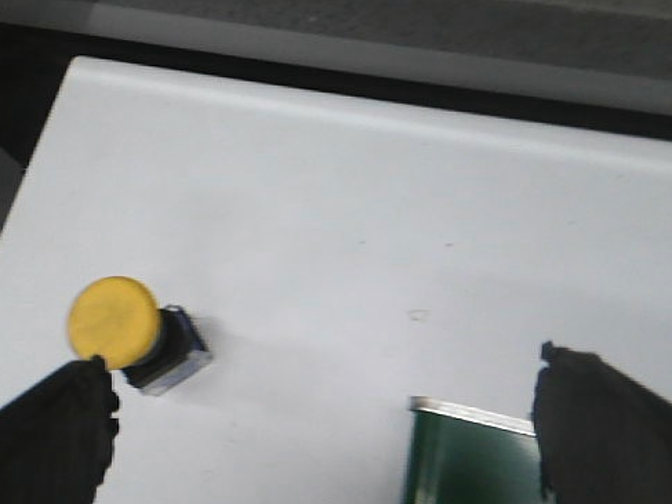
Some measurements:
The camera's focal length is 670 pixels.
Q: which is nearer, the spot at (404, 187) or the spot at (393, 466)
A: Looks like the spot at (393, 466).
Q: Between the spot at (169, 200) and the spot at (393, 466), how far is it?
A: Straight line: 7.1 inches.
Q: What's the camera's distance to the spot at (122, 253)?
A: The camera is 13.9 inches from the spot at (122, 253).
